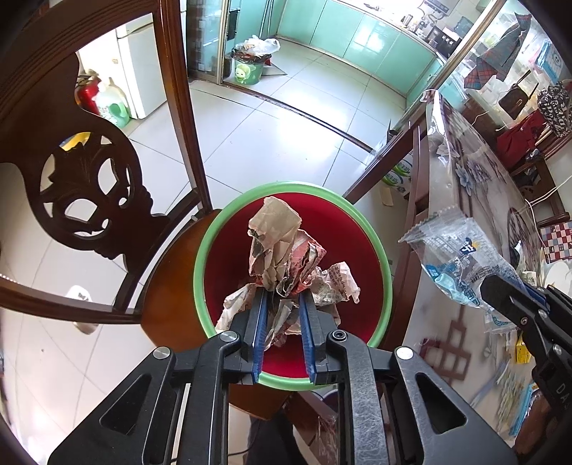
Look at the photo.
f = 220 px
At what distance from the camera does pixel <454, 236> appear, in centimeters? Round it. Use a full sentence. Pixel <454, 236> sits 8 cm from the camera.
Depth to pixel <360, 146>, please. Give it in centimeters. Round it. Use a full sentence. From the viewpoint of this photo, pixel <360, 146> is 131 cm away.
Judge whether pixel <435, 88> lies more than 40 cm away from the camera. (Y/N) Y
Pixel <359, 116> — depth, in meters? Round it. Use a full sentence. The z-distance from the camera to pixel <359, 116> is 1.44 m.
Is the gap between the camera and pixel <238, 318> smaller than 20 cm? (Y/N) Y
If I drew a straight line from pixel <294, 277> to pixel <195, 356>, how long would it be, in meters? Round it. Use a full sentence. The distance of pixel <294, 277> from pixel <195, 356> is about 0.06 m.
